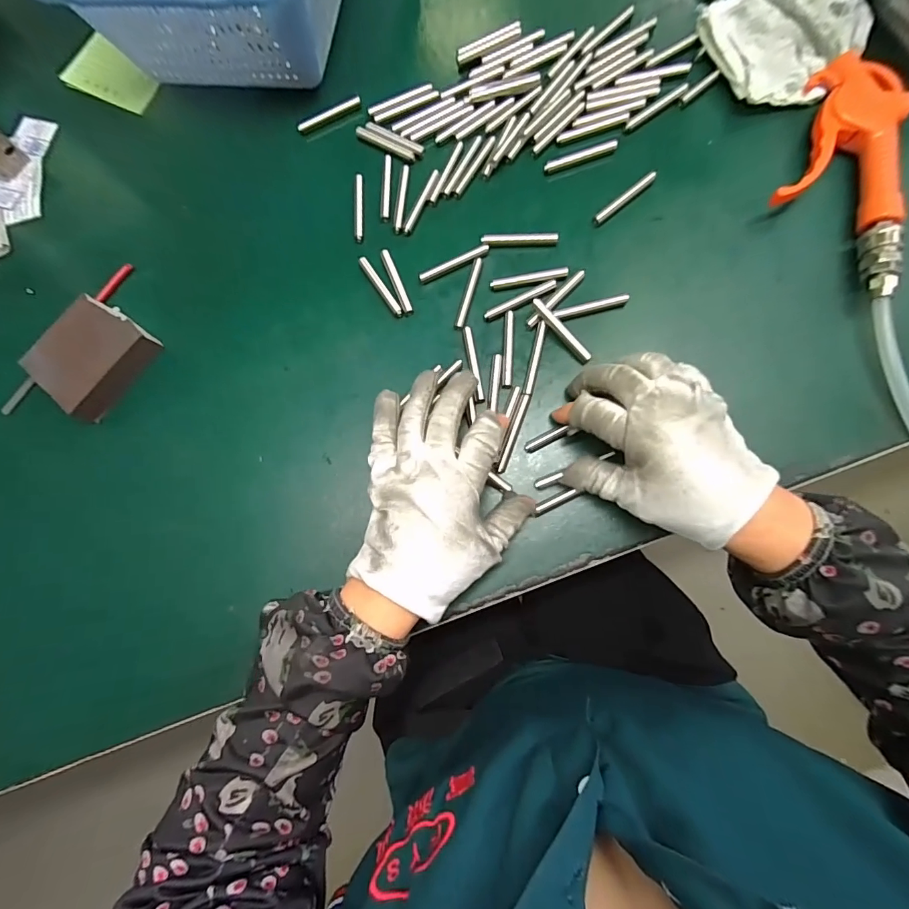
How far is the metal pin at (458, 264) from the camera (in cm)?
33.4
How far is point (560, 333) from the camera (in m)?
0.308
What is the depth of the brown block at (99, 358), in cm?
34.2
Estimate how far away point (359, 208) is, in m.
0.348
